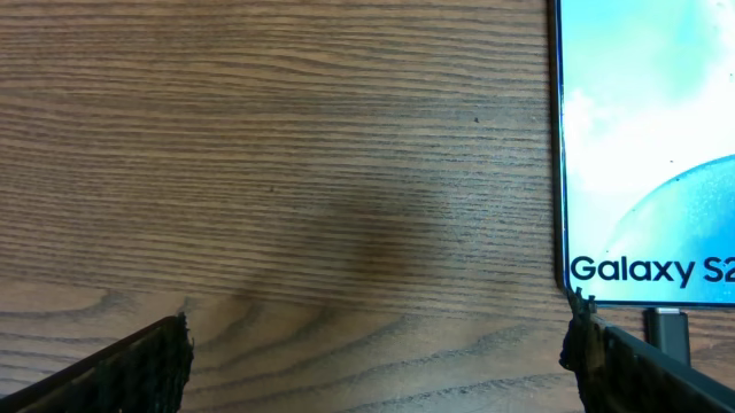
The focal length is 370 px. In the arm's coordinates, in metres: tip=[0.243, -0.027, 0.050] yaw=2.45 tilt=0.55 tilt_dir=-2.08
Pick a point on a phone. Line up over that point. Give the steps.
Phone: pixel (644, 52)
Where the gripper would land: (381, 300)
Offset right in the image: about 0.101 m
Offset up in the image: about 0.098 m
Image right, in the arm's axes = (cos(yaw), sin(yaw)) = (cos(2.45), sin(2.45)) = (-0.770, 0.638)
Image up, in the arm's axes = (-sin(yaw), cos(yaw)) = (-0.638, -0.770)
Move = offset right * image right + offset up * image up = 0.101 * (-0.770, 0.638) + 0.098 * (-0.638, -0.770) = (-0.140, -0.011) m
New position = tip + move = (0.243, -0.027) + (-0.140, -0.011) = (0.103, -0.038) m
Length of the move = sqrt((-0.140)^2 + (-0.011)^2) = 0.140 m
Lined up before moving (within 0.02 m)? 0.140 >= 0.02, so no
